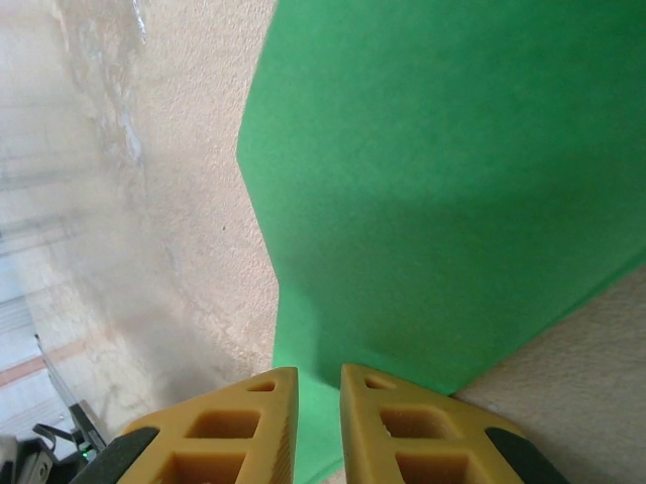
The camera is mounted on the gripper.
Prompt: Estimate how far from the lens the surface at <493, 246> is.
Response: Approximately 59 millimetres.

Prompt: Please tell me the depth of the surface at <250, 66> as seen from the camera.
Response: Approximately 86 millimetres.

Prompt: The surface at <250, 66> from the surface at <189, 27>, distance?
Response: Approximately 26 millimetres.

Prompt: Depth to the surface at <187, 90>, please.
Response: Approximately 107 millimetres.

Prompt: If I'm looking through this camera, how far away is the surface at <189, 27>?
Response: Approximately 99 millimetres.

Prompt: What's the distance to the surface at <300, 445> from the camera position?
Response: Approximately 117 millimetres.

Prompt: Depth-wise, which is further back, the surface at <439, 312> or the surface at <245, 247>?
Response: The surface at <245, 247>.

